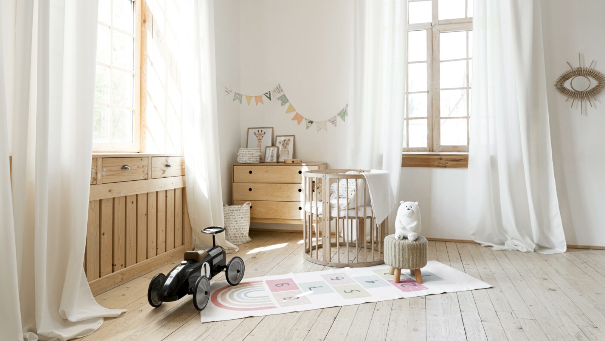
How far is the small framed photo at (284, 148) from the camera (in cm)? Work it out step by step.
Edge pixels: (284, 135), (284, 161)
Real span ≈ 25.9 cm
Apparent span = 161 - 135 = 26 px
Focal length ≈ 400 px
Depth = focal length * real span / apparent span = 400 * 25.9 / 26 = 398.5 cm
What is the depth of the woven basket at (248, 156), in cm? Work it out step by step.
Edge pixels: (237, 155), (260, 155)
Real span ≈ 22.5 cm
Apparent span = 260 - 237 = 23 px
Depth = focal length * real span / apparent span = 400 * 22.5 / 23 = 391.3 cm
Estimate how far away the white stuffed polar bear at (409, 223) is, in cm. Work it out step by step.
Edge pixels: (410, 201), (410, 240)
Real span ≈ 23.1 cm
Apparent span = 240 - 201 = 39 px
Depth = focal length * real span / apparent span = 400 * 23.1 / 39 = 236.9 cm
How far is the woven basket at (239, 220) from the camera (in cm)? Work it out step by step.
Edge pixels: (237, 204), (237, 245)
Real span ≈ 35.6 cm
Apparent span = 245 - 204 = 41 px
Depth = focal length * real span / apparent span = 400 * 35.6 / 41 = 347.3 cm
